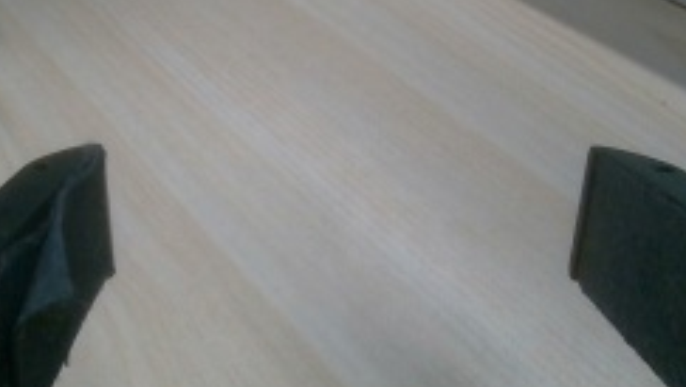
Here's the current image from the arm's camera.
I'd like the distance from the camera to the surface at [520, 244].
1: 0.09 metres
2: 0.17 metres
2: 0.17 metres
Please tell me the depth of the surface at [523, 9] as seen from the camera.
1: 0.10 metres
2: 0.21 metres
2: 0.21 metres
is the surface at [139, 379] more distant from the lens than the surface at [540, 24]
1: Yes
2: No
2: No
